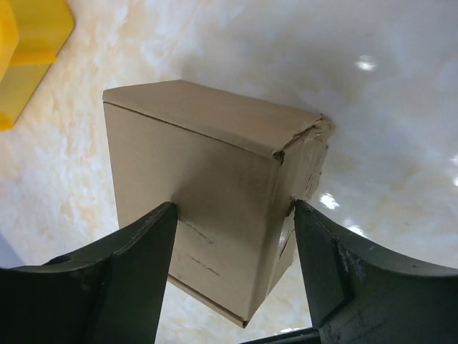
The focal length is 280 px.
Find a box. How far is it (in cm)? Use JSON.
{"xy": [231, 157], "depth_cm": 11.3}
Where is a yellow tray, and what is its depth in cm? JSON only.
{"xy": [36, 26], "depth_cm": 19.2}
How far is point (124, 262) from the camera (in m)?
0.08
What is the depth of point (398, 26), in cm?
11.8
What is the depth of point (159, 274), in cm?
11.8
